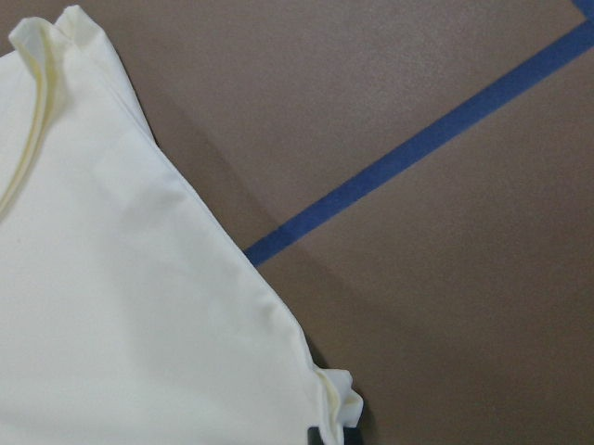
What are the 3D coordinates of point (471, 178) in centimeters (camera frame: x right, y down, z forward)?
(7.1, -1.8, 17.6)

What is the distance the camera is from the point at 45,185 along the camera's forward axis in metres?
0.250

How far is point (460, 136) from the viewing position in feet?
0.587

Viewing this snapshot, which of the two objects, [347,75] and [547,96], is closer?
[547,96]

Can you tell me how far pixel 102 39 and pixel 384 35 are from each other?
0.517 feet

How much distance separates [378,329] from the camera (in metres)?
0.182

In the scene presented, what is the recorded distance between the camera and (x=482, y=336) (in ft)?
0.552

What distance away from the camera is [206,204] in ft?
0.712

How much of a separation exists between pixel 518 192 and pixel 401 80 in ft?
0.226

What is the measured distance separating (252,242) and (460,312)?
9.7cm

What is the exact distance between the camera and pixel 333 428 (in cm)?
17.2

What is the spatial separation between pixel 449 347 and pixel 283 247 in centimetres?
8.3

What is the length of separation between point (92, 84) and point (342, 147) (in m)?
0.149

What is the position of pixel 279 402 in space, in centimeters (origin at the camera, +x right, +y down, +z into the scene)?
(-0.8, 8.0, 18.9)

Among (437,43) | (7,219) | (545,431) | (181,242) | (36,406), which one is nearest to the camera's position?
(545,431)

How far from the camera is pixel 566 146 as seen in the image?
0.542 feet

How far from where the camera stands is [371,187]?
189 mm

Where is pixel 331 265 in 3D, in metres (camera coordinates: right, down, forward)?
(0.015, 0.020, 0.192)

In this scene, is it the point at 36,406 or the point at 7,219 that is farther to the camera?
the point at 7,219

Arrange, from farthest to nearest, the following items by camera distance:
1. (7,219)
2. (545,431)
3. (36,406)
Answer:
(7,219), (36,406), (545,431)

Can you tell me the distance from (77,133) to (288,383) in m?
0.178

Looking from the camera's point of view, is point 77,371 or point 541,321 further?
point 77,371

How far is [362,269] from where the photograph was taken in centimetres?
18.7
